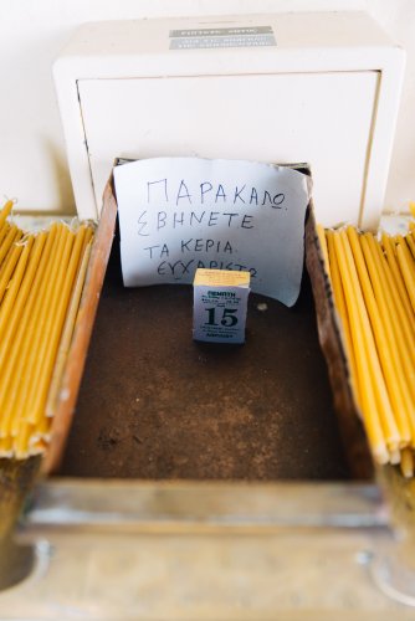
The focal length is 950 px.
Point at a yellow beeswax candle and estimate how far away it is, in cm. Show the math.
Position in the image: (360, 352)
Opposite edges: (338, 232), (380, 461)
Size in the image = √((380 - 338)² + (461 - 232)²) = 233 px
Physical size ≈ 20.0 cm
Depth = focal length · physical size / size in the image = 950 · 20.0 / 233 = 81.5 cm
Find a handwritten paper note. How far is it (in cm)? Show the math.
Position in the image: (211, 222)
Opposite edges: (119, 210), (303, 232)
Size in the image = √((303 - 119)² + (232 - 210)²) = 185 px
Physical size ≈ 18.0 cm
Depth = focal length · physical size / size in the image = 950 · 18.0 / 185 = 92.4 cm
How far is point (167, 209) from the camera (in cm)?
92.1
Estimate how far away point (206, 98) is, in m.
0.911
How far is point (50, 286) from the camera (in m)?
0.899
